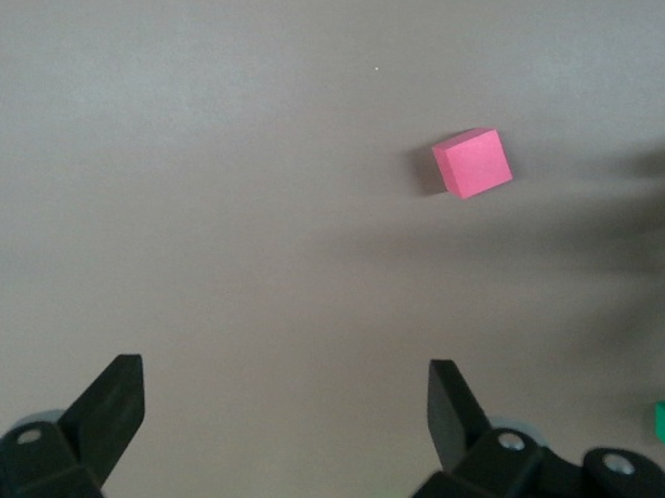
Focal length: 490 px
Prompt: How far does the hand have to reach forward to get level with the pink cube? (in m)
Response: approximately 0.374 meters

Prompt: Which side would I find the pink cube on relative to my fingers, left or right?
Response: right

